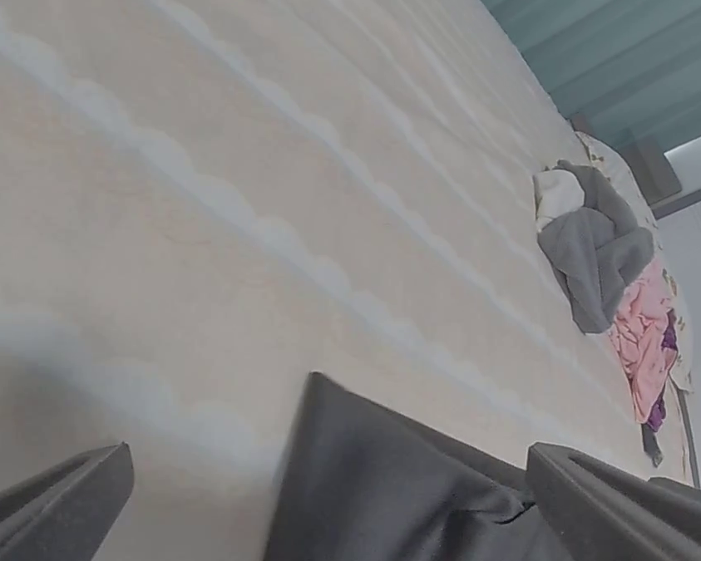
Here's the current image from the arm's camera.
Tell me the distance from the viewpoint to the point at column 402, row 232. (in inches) 9.5 in
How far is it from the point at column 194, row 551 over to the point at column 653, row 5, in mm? 1768 mm
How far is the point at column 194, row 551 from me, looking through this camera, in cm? 10.7 cm
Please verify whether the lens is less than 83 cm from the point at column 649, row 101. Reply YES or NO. NO
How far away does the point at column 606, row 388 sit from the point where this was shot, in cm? 47.9 cm
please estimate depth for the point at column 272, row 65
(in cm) 20.5 cm
